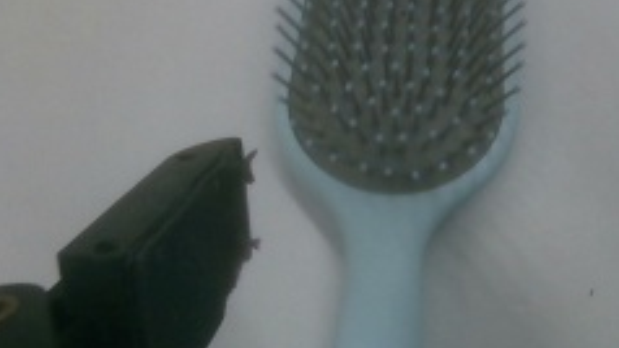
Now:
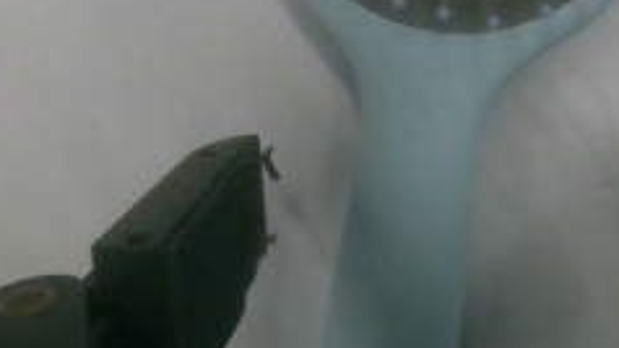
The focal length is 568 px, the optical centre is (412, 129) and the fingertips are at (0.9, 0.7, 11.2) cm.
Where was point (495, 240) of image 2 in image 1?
out of view
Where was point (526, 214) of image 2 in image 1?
[467, 326]
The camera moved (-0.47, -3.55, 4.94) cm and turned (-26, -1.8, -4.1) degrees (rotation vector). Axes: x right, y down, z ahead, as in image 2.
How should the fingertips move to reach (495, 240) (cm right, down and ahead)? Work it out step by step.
Same point in image 1: out of view, so can't triangulate
Depth by eye ≈ 11.8 cm
Right of the camera = (x - centre x) × depth / focal length = (495 - 412) × 11.8 / 568 = 1.7 cm
Down from the camera = (y - centre y) × depth / focal length = (240 - 129) × 11.8 / 568 = 2.3 cm
From the fingertips = (right, down, depth) - fingertips = (1.7, 2.3, 11.8) - (0.9, 0.7, 11.2) = (0.8, 1.6, 0.6) cm
Between the fingers? maybe
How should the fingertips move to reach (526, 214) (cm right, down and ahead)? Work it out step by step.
Same point in image 1: (467, 326)
Lens distortion: small
Without the rotation = (467, 326) rotated by (26, 1.8, 4.1) degrees = (478, 65)
Disparity in y = 65 - 214 = -149 px
Pixels from centre = 65 - 129 = -64 px
Depth = (focal length × move down - pixels from centre × move ahead) / disparity = (568 × (-3.55) - (-64) × 4.94) / (-149) = (-2016.4 - (-316.16)) / (-149) = -1700.24 / (-149) = 11.4 cm
Right of the camera = (x - centre x) × depth / focal length = (526 - 412) × 11.4 / 568 = 2.3 cm
Down from the camera = (y - centre y) × depth / focal length = (214 - 129) × 11.4 / 568 = 1.7 cm
From the fingertips = (right, down, depth) - fingertips = (2.3, 1.7, 11.4) - (0.9, 0.7, 11.2) = (1.4, 1.0, 0.2) cm
Between the fingers? maybe
